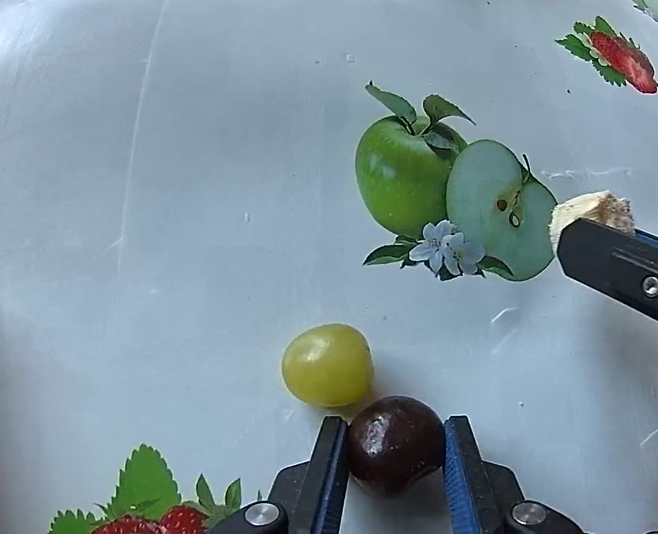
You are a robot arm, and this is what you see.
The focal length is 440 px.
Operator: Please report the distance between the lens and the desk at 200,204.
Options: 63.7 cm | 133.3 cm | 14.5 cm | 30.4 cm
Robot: 14.5 cm
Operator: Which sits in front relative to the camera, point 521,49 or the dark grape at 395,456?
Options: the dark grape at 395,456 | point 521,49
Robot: the dark grape at 395,456
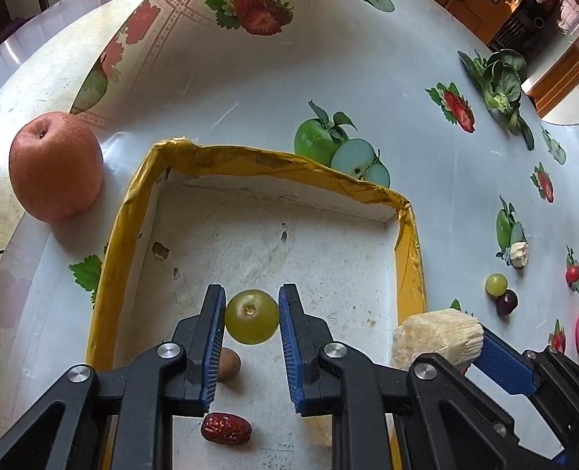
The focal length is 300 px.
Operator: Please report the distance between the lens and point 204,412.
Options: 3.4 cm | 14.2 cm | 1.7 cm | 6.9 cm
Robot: 6.9 cm
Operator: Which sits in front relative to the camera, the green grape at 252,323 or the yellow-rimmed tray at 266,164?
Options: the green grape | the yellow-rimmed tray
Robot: the green grape
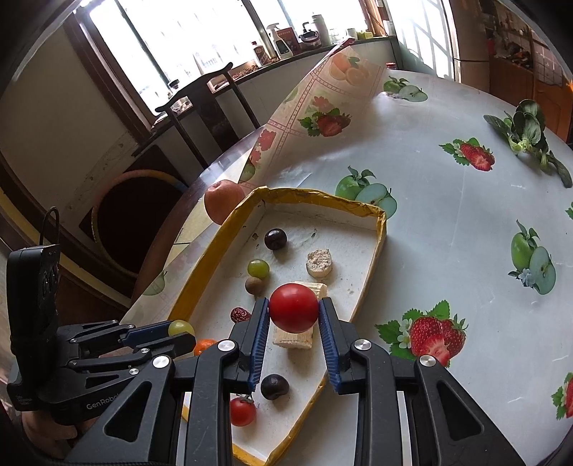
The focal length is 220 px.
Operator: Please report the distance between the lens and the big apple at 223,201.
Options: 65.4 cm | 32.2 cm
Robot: 32.2 cm
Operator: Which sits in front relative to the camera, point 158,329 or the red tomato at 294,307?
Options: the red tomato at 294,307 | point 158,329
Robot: the red tomato at 294,307
